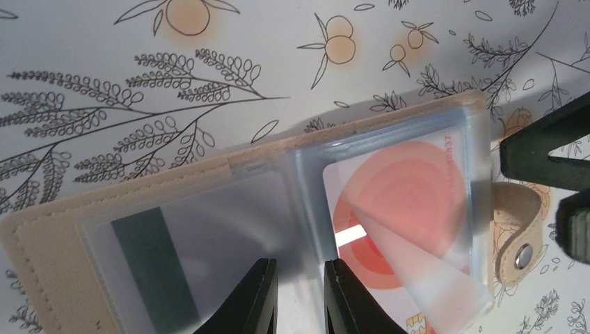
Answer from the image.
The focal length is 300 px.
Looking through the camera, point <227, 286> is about 4 in away.
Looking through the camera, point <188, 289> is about 4 in away.
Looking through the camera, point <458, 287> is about 5 in away.
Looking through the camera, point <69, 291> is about 3 in away.
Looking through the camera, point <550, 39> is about 5 in away.
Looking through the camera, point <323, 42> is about 4 in away.
